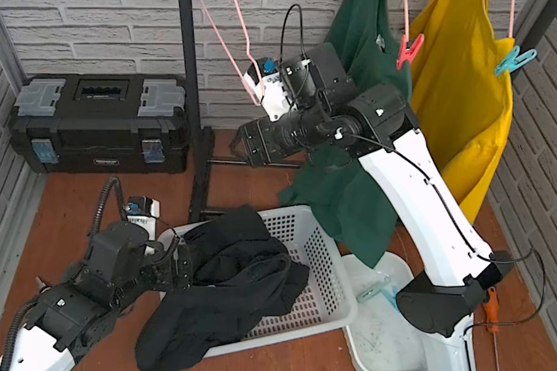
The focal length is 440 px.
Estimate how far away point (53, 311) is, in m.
0.52
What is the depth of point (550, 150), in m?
0.94
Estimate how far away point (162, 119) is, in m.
1.00
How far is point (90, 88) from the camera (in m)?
1.07
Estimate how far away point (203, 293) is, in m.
0.77
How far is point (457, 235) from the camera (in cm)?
49.6
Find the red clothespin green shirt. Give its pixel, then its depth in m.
(409, 54), 0.572 m
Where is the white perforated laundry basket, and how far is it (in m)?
(324, 299), 0.903 m
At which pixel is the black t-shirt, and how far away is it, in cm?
(234, 261), 88.5 cm
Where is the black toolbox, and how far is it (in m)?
(104, 123), 1.007 m
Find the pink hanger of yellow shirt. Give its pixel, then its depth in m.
(511, 11), 0.607 m
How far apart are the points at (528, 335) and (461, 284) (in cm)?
55.3
